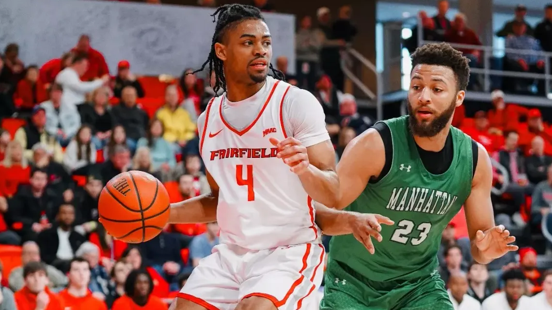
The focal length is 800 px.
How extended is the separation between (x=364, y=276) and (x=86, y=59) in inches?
276

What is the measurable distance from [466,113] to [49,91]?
738cm

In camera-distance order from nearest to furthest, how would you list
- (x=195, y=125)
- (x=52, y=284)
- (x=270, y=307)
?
1. (x=270, y=307)
2. (x=52, y=284)
3. (x=195, y=125)

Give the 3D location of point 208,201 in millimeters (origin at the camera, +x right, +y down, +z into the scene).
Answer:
(-358, 244, 4240)

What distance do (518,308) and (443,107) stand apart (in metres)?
5.22

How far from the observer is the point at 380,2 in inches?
739

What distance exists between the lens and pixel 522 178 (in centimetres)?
1189

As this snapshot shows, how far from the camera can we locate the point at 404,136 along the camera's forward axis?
420 cm

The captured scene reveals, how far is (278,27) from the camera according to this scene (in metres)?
12.3

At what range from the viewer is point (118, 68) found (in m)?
11.3

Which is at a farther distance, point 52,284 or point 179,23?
point 179,23

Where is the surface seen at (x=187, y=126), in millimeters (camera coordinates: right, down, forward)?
(-1133, -370, 10317)

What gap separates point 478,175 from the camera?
13.9 ft

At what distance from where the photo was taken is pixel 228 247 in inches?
152

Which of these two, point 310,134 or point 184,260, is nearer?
point 310,134

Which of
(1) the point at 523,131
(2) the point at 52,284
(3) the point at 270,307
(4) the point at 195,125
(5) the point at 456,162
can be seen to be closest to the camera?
(3) the point at 270,307

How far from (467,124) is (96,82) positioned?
20.5 feet

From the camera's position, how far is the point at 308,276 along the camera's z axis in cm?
379

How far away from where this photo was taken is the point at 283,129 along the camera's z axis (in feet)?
12.4

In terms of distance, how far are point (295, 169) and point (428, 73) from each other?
1168 millimetres

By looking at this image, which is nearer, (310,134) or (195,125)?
(310,134)

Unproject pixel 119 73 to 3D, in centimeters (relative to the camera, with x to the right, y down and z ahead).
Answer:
(-205, -106, 1054)

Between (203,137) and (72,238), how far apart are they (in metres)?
4.69
